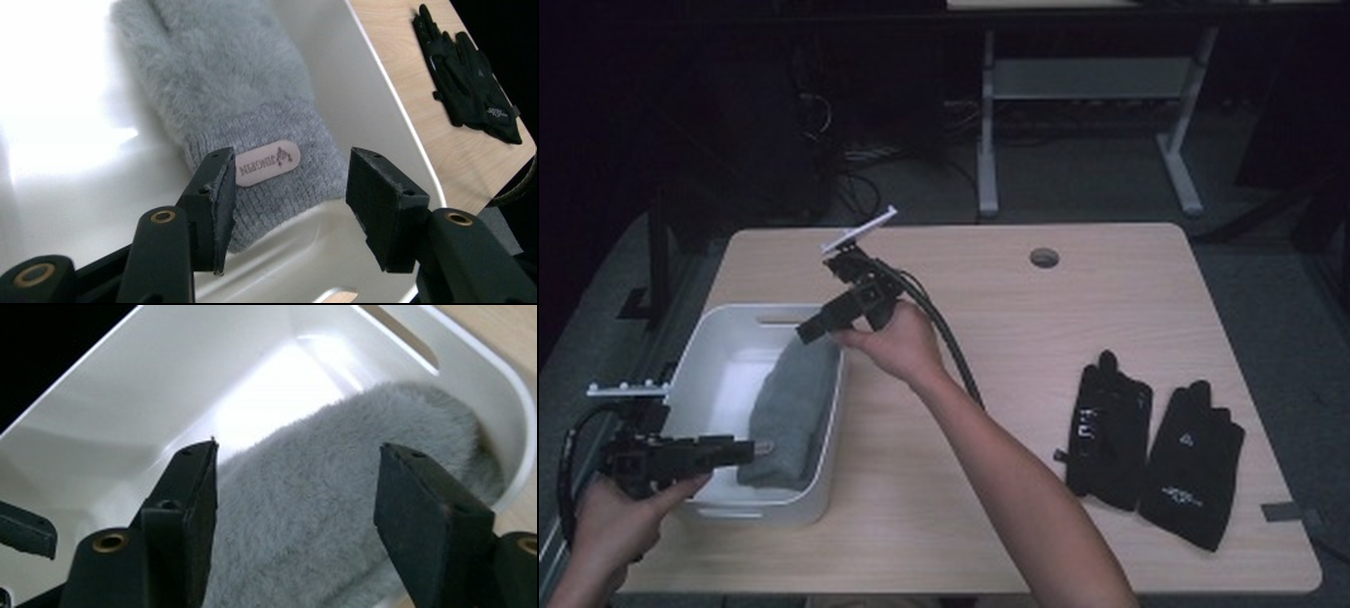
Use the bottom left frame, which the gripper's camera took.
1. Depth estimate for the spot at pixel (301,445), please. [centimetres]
18.9
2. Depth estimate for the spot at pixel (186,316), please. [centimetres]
24.2
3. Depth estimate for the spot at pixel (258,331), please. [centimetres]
27.1
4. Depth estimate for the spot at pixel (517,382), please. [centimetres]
12.3
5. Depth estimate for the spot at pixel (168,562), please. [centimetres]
7.3
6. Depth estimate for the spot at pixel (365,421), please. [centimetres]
18.0
